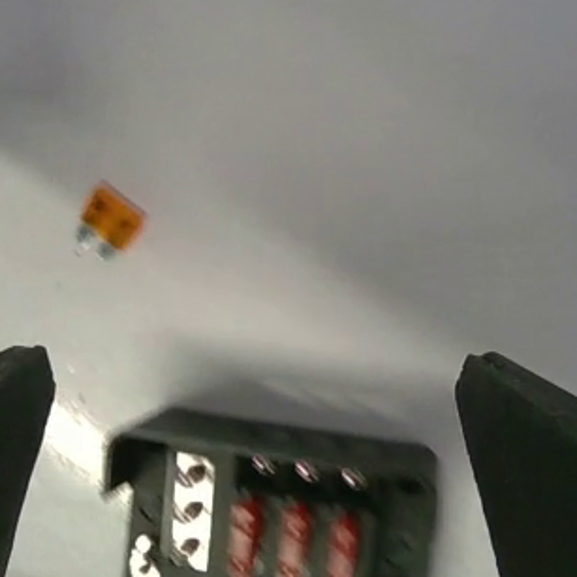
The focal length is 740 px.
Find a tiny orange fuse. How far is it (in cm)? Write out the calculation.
Location: (109, 220)
Edges: (97, 249), (123, 196)
Span in pixels = √((123 − 97)² + (249 − 196)²) = 59 px
Real span ≈ 1.8 cm
Depth = focal length × real span ÷ span in pixels = 740 × 1.8 ÷ 59 = 22.6 cm
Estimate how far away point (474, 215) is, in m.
0.204
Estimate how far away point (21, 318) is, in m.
0.239
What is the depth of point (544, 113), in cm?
19.9
